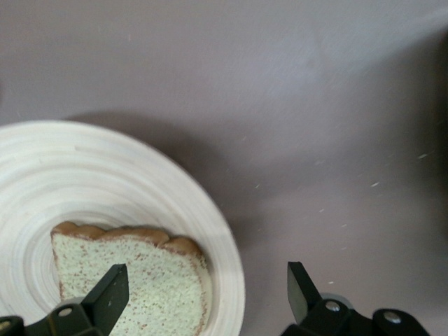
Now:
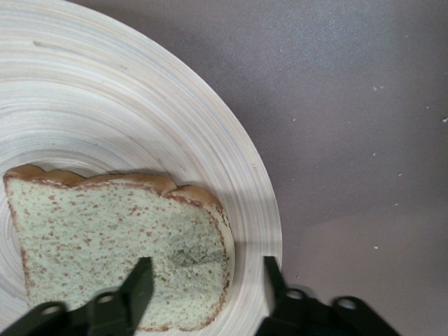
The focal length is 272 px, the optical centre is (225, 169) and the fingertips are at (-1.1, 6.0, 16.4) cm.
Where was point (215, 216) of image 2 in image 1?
[194, 262]
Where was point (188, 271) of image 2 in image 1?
[177, 301]
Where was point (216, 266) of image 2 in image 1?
[196, 298]
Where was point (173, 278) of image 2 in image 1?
[167, 306]
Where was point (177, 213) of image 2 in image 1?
[168, 259]
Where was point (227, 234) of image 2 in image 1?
[203, 275]
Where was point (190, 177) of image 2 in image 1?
[179, 231]
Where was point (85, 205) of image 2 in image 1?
[105, 252]
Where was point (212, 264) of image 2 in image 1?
[194, 296]
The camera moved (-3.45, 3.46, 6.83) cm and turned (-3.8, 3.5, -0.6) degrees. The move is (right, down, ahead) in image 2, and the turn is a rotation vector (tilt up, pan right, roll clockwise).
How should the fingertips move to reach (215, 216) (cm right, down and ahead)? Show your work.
Match in image 1: (194, 262)
Lens distortion: small
With the camera's turn undone = (194, 262) rotated by (3.8, -3.5, 0.6) degrees = (177, 243)
Parallax in x = 177 - 215 = -38 px
Pixels from centre = 177 - 225 = -48 px
Depth = (focal length * move right - pixels from centre * move ahead) / parallax = (272 * (-3.45) - (-48) * 6.83) / (-38) = (-938.4 - (-327.84)) / (-38) = -610.56 / (-38) = 16.1 cm
Right of the camera = (x - centre x) * depth / focal length = (215 - 225) * 16.1 / 272 = -0.6 cm
Down from the camera = (y - centre y) * depth / focal length = (216 - 169) * 16.1 / 272 = 2.8 cm
Offset = (right, down, depth) - fingertips = (-0.6, 2.8, 16.1) - (-1.1, 6.0, 16.4) = (0.5, -3.2, -0.3) cm
Between the fingers? no
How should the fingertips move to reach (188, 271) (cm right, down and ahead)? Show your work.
Match in image 1: (177, 301)
Lens distortion: small
With the camera's turn undone = (177, 301) rotated by (3.8, -3.5, 0.6) degrees = (160, 280)
Parallax in x = 160 - 188 = -28 px
Pixels from centre = 160 - 225 = -65 px
Depth = (focal length * move right - pixels from centre * move ahead) / parallax = (272 * (-3.45) - (-65) * 6.83) / (-28) = (-938.4 - (-443.95)) / (-28) = -494.45 / (-28) = 17.7 cm
Right of the camera = (x - centre x) * depth / focal length = (188 - 225) * 17.7 / 272 = -2.4 cm
Down from the camera = (y - centre y) * depth / focal length = (271 - 169) * 17.7 / 272 = 6.6 cm
Offset = (right, down, depth) - fingertips = (-2.4, 6.6, 17.7) - (-1.1, 6.0, 16.4) = (-1.3, 0.6, 1.3) cm
Between the fingers? maybe
